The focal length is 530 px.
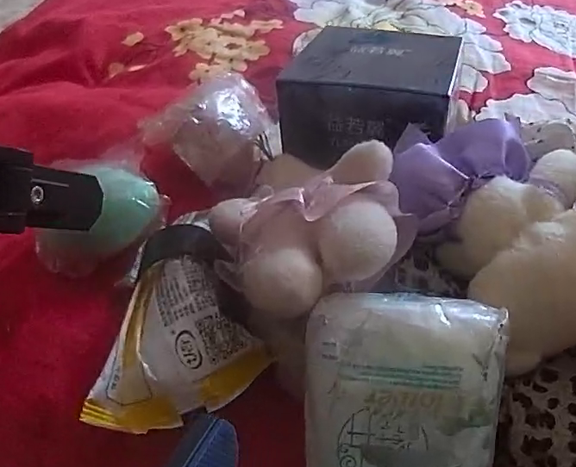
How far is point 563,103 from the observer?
0.295 meters

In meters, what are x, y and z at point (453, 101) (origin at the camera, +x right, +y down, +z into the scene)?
(0.067, -0.056, 0.209)

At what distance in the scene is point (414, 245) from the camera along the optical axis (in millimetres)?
182

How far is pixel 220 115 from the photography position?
24.4cm

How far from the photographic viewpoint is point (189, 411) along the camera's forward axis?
0.549ft

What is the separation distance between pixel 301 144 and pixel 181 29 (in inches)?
8.04

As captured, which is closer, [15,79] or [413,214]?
[413,214]

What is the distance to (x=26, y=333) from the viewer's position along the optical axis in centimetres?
20.6

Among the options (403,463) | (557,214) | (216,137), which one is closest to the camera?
(403,463)

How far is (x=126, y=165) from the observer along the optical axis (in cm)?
23.3

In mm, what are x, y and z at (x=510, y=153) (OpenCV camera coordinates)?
(79, -30, 179)

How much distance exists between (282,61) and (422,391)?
0.264 metres

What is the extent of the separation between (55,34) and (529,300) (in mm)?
394

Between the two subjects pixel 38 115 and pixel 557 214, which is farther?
pixel 38 115

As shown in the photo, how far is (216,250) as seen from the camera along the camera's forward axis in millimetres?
187

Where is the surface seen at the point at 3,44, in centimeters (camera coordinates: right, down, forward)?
(-25.1, -16.1, 38.9)

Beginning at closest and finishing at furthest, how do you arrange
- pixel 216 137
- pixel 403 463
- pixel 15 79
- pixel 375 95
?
pixel 403 463
pixel 375 95
pixel 216 137
pixel 15 79

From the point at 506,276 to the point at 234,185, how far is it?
13.5 cm

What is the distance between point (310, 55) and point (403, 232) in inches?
4.30

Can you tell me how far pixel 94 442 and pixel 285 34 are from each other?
0.295 m

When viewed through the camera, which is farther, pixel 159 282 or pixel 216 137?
pixel 216 137

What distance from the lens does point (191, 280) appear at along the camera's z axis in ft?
0.577

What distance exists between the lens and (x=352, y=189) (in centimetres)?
16.3
